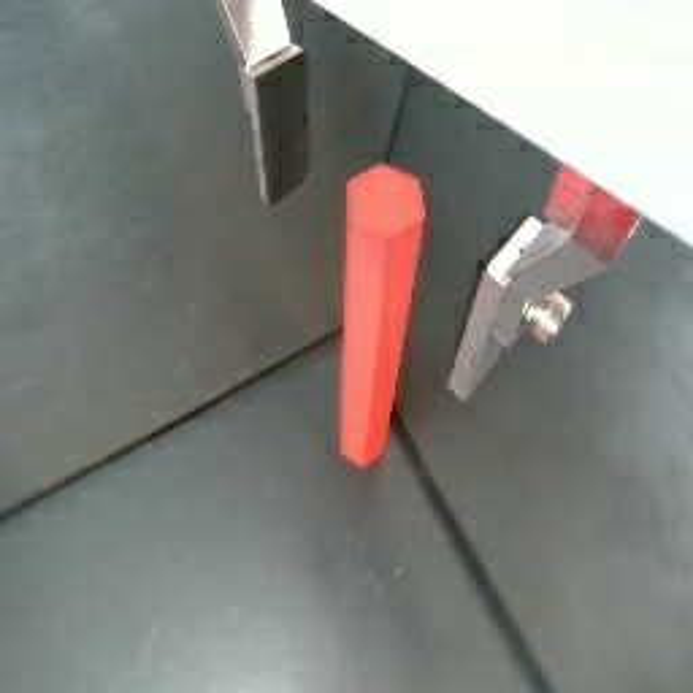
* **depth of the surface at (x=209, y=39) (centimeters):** 26
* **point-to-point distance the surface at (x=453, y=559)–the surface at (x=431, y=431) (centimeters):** 6
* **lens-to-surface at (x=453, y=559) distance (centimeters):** 25
